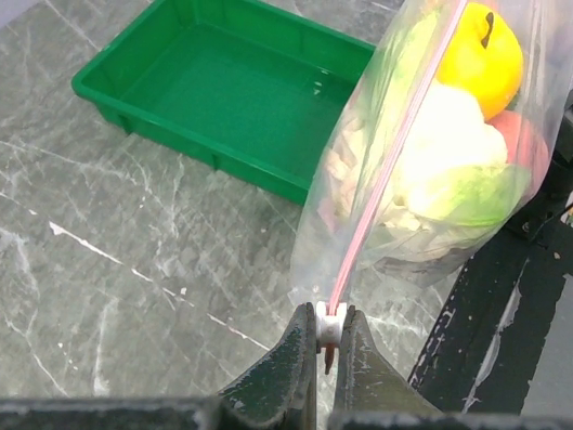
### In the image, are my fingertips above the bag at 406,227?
Nope.

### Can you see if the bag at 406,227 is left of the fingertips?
nope

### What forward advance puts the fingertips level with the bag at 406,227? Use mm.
The along-axis distance from the fingertips to the bag at 406,227 works out to 88 millimetres.

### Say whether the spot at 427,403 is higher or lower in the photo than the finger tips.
The spot at 427,403 is lower in the photo.

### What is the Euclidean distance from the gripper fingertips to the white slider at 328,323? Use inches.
The separation between the fingertips and the white slider at 328,323 measures 0.8 inches.

